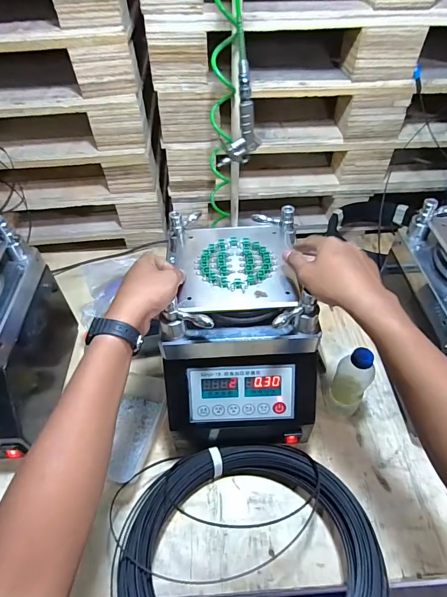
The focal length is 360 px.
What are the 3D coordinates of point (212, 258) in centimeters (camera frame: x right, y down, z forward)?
(-1.6, -5.8, 52.0)

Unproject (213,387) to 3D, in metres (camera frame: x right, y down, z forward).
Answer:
(-0.015, 0.129, 0.511)

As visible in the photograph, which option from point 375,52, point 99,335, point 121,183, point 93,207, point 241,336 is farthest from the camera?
point 93,207

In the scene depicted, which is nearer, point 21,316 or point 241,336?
point 241,336

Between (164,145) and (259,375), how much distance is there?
64.8 centimetres

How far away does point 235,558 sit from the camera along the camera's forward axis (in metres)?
0.497

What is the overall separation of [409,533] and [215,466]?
303mm

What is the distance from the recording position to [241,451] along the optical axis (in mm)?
564

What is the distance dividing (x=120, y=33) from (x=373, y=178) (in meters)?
0.688

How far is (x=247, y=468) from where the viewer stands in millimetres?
560

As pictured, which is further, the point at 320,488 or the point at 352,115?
the point at 352,115

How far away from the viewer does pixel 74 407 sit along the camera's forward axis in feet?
1.069

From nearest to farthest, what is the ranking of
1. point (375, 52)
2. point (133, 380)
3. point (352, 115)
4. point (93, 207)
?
point (133, 380) < point (375, 52) < point (352, 115) < point (93, 207)

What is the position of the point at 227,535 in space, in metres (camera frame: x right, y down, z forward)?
(0.006, 0.353, 0.517)

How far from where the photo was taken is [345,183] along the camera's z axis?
3.244ft

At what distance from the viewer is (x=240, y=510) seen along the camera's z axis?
53.8cm

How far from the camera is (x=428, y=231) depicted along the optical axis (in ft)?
1.880

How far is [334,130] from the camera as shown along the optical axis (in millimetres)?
919

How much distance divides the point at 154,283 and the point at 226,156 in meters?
0.429

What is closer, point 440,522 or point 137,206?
point 440,522

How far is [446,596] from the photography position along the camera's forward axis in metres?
0.962

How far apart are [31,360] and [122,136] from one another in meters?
0.556

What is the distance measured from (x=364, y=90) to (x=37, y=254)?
77.1 centimetres
